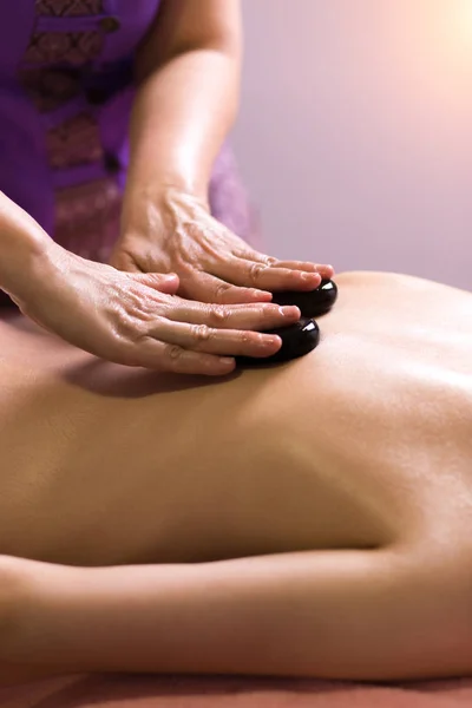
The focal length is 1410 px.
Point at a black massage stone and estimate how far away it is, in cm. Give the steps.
Location: (289, 346)
Opposite edges: (241, 366), (318, 328)
Span in pixels = √((318 - 241)² + (366 - 328)²) = 86 px
Real span ≈ 5.3 cm
Depth = focal length × real span / span in pixels = 1410 × 5.3 / 86 = 86.9 cm
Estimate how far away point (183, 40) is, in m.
1.27
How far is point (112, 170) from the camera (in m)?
1.30
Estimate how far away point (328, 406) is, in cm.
83.1
